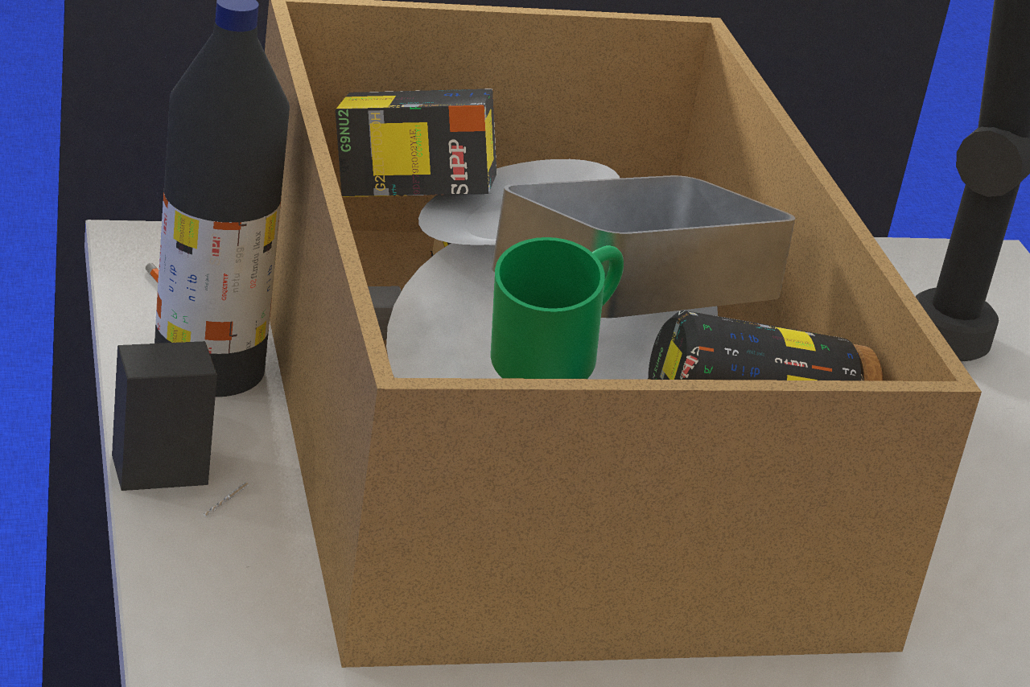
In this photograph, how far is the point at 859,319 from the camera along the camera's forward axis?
1.538 meters

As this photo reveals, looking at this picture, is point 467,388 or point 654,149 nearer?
point 467,388

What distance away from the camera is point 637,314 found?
1514 millimetres

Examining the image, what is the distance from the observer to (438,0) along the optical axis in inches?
83.68

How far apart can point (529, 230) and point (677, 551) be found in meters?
0.275

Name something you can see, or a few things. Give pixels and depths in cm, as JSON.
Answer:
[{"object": "box", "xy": [163, 415], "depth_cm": 149.5}]

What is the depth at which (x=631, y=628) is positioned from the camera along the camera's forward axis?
1.424 metres

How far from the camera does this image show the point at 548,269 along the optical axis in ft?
4.782

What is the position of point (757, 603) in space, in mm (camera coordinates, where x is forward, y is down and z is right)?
(1436, 177, 165)

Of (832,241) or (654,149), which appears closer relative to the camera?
(832,241)

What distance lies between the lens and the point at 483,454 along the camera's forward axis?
1.320 metres

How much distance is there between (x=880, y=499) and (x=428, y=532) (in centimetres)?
30.6

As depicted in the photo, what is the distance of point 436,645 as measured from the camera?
54.98 inches

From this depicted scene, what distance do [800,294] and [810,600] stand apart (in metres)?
0.297

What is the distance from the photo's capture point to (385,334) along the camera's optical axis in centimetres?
173.8

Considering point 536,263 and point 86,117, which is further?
point 86,117

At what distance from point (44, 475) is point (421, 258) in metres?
1.260

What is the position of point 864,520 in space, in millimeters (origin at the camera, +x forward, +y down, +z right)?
(1415, 118, 234)
